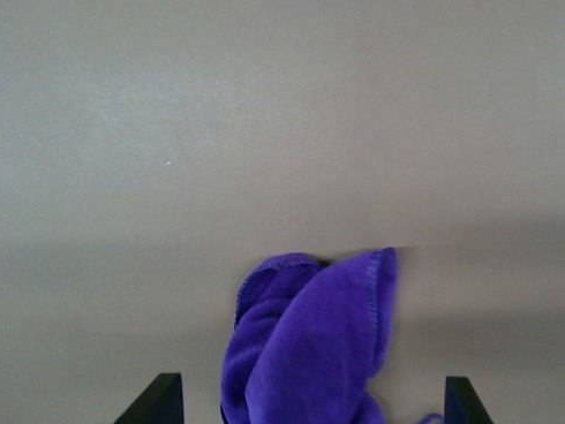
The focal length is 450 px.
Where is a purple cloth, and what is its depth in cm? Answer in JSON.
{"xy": [304, 423], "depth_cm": 23.2}
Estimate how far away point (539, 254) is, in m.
0.284
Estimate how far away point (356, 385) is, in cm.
26.1
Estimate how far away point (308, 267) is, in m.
0.284
